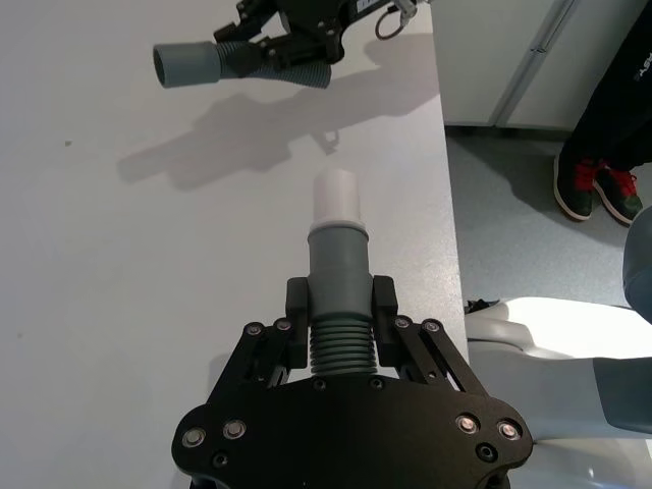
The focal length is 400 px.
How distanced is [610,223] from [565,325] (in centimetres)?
69.6

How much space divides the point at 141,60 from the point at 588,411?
730 mm

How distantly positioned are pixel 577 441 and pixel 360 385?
0.708m

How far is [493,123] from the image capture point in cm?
125.7

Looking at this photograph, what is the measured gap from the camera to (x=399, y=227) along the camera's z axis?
0.303m

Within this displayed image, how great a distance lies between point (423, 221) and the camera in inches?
12.11

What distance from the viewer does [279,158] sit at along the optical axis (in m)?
0.325

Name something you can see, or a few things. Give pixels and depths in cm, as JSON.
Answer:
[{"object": "grey floor", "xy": [530, 234], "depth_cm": 117.0}]

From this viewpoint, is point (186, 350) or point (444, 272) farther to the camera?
point (444, 272)

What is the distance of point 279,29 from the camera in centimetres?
39.9

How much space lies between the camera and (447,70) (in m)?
1.075

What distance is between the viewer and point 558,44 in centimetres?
99.3

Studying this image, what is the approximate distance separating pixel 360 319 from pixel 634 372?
0.592 m

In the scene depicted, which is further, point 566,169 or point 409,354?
point 566,169

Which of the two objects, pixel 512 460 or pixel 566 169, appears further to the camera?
pixel 566 169

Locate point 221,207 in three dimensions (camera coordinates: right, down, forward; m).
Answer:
(-0.076, -0.029, 0.296)

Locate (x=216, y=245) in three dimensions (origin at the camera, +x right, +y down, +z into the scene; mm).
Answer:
(-75, -1, 278)

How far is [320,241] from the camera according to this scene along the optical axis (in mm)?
172
